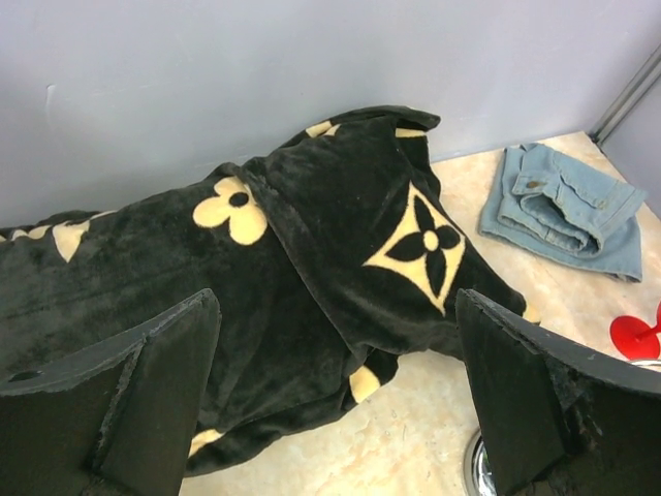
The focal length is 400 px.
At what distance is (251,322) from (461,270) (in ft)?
0.767

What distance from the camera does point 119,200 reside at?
61.5cm

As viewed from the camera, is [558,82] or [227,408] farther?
[558,82]

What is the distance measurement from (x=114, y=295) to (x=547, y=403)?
385 millimetres

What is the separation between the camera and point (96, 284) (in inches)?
14.99

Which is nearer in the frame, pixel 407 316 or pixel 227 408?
pixel 227 408

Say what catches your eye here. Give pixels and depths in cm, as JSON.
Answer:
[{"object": "black blanket", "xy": [311, 228], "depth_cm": 42.1}]

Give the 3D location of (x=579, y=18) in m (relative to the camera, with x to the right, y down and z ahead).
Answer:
(0.367, -0.347, 0.600)

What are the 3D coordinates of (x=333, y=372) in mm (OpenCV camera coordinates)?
(-3, 132, 429)

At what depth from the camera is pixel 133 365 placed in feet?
0.287

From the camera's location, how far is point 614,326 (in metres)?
0.617

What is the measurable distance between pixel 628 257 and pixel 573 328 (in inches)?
6.46

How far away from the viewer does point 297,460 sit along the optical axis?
1.635 feet

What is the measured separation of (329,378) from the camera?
16.95 inches

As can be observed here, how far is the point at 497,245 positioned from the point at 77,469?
2.259 feet

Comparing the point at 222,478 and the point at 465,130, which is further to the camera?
the point at 465,130

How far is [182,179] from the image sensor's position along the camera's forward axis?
622mm

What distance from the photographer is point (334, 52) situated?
526 millimetres
